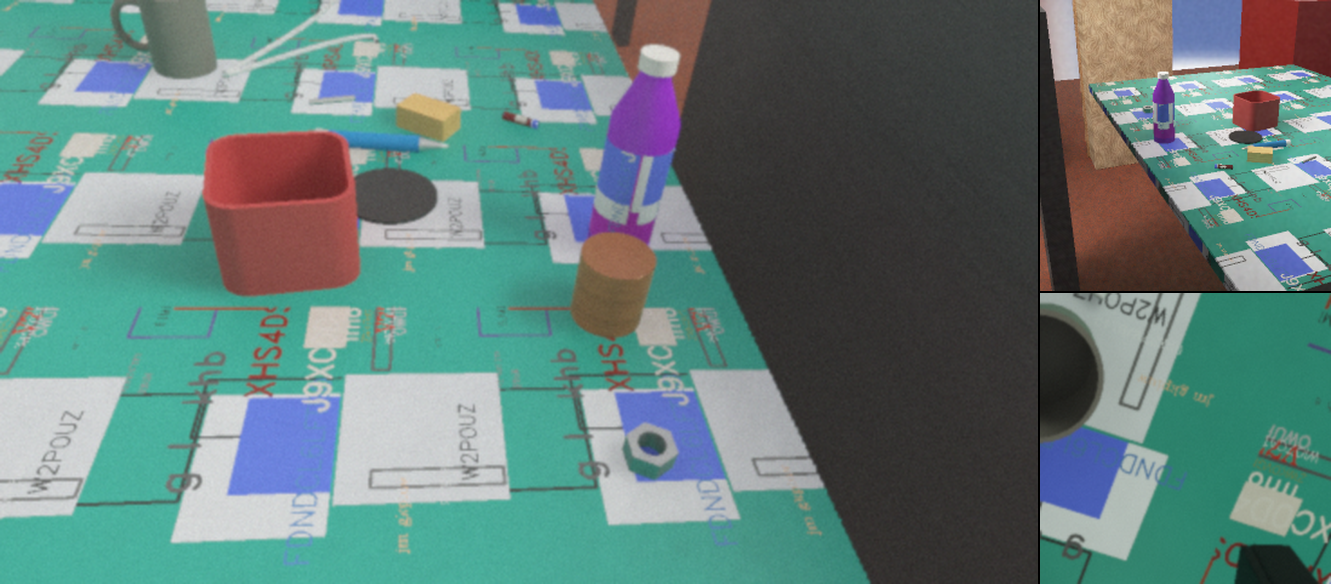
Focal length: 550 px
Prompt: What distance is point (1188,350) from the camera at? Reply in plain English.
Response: The z-distance from the camera to point (1188,350) is 38.6 cm.

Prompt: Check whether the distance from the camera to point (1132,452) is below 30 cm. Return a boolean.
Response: false

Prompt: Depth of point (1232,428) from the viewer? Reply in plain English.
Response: The distance between the lens and point (1232,428) is 40.8 cm.

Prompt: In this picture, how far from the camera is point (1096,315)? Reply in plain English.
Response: Point (1096,315) lies at roughly 36.7 cm from the camera.

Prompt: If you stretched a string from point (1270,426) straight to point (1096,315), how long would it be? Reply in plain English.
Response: Straight-line distance, point (1270,426) to point (1096,315): 14.7 cm.

